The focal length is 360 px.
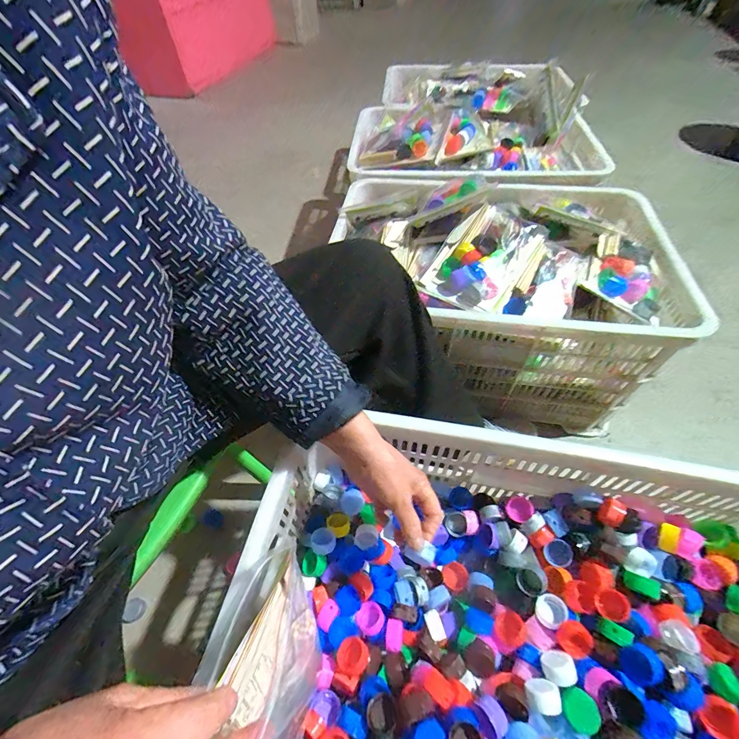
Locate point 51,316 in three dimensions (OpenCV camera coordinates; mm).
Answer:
(-133, -22, 149)

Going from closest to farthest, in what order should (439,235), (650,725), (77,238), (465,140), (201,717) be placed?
(77,238) → (201,717) → (650,725) → (439,235) → (465,140)

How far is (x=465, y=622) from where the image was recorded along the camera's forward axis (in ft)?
1.424

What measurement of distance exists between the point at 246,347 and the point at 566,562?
45.3 centimetres

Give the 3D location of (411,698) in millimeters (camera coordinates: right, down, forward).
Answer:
(43, 335, 364)

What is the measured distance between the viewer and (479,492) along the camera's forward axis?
20.58 inches

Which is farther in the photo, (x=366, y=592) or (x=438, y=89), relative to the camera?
(x=438, y=89)

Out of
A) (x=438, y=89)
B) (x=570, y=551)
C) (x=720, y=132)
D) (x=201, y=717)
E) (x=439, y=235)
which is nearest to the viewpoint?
(x=201, y=717)

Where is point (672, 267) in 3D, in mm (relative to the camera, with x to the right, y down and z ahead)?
(506, -170, 595)

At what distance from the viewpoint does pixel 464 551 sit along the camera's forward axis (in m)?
0.493

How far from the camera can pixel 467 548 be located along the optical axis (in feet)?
1.616

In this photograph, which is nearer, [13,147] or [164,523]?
[13,147]

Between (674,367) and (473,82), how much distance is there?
0.950 m

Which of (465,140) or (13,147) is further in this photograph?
(465,140)

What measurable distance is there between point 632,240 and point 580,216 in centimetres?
15.3

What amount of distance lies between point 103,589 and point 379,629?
0.995 feet

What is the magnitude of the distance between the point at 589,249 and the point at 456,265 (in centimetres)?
25.0

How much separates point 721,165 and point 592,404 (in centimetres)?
148.2

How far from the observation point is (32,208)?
141 millimetres

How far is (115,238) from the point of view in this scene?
0.159 meters

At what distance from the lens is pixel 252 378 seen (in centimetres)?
33.5

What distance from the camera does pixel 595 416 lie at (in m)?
0.693

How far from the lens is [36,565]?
156mm
